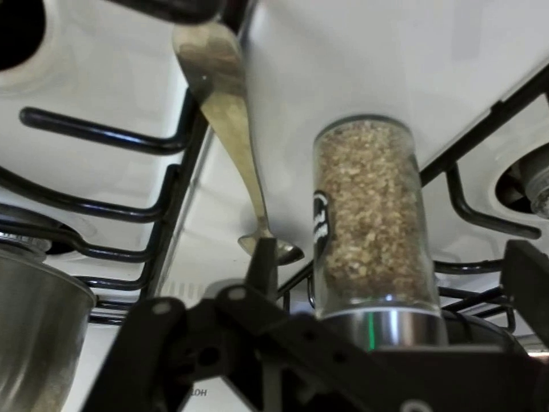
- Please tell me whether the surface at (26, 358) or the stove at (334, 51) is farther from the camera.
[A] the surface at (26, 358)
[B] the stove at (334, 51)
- A
